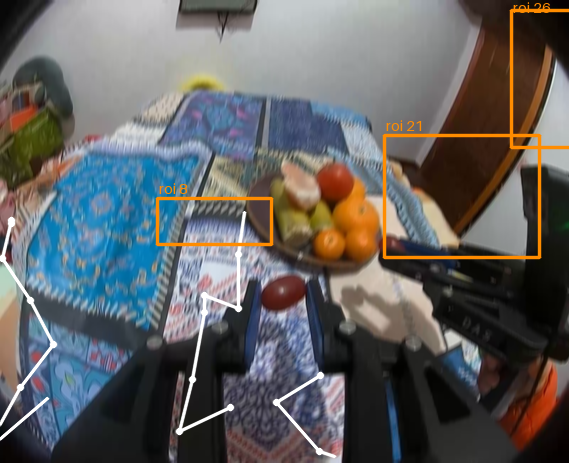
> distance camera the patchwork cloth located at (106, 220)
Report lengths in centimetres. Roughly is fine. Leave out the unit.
19
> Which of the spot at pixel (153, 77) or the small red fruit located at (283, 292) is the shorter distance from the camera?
small red fruit located at (283, 292)
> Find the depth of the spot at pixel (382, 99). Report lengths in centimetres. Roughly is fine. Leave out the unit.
134
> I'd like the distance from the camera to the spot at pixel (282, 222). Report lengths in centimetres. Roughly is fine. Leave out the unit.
23
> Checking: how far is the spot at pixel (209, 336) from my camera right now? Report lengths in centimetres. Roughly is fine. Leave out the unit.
7
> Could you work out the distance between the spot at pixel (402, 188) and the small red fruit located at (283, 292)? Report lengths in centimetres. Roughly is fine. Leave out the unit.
42
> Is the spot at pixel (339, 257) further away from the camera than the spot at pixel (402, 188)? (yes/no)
No.
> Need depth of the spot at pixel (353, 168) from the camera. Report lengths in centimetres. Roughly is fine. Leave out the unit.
45
